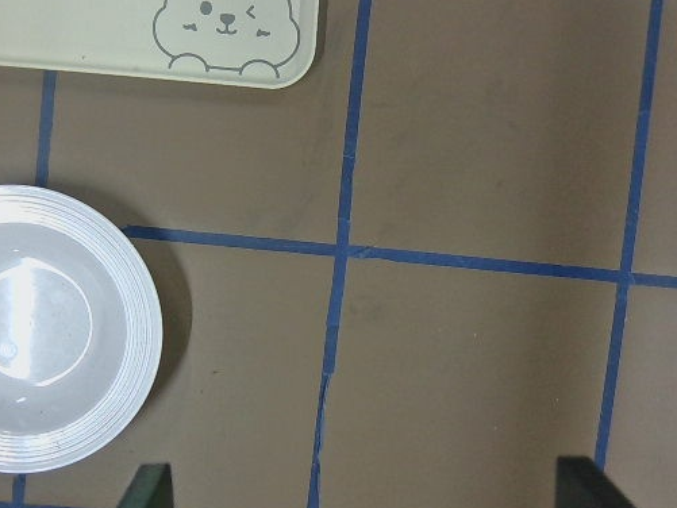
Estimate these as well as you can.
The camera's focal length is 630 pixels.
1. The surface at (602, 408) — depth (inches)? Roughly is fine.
21 in
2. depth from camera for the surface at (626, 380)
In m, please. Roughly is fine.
0.54 m
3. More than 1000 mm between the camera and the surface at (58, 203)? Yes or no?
No
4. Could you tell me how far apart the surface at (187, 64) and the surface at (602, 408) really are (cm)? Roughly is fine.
44 cm
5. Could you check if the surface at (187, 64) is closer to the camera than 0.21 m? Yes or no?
No
